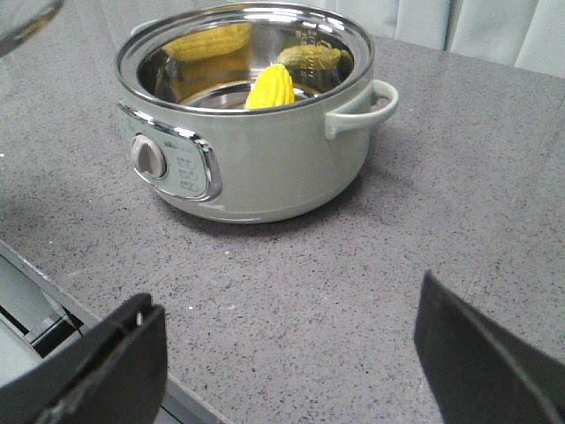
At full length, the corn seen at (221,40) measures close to ninety-eight millimetres.
